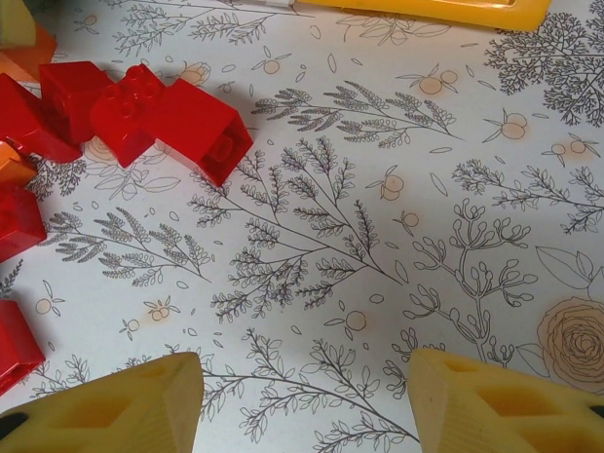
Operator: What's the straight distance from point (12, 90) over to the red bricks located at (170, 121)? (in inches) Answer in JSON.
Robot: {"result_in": 3.8}
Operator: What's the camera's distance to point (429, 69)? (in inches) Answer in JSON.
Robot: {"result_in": 8.1}
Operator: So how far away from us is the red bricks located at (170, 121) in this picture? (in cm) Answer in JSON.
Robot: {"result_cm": 17.9}
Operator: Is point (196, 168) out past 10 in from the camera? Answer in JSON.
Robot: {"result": false}
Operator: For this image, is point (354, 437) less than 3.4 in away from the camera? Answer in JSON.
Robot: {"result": false}
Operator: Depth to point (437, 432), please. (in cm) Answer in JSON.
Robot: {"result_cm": 7.7}
